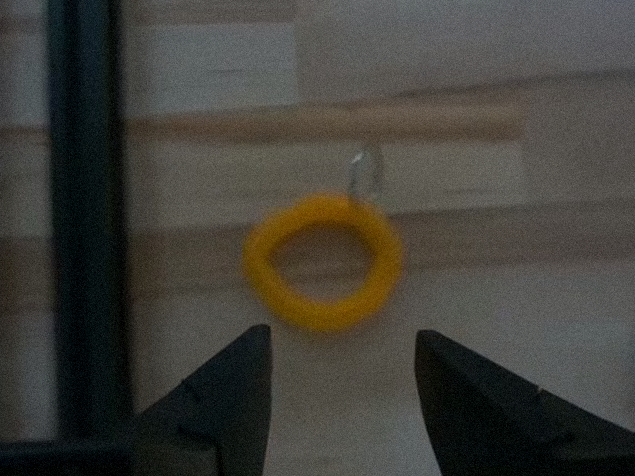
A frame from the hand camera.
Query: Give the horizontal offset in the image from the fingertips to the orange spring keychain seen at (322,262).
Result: 0.4 cm left
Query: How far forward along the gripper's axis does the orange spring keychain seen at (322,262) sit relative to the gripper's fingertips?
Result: 7.7 cm
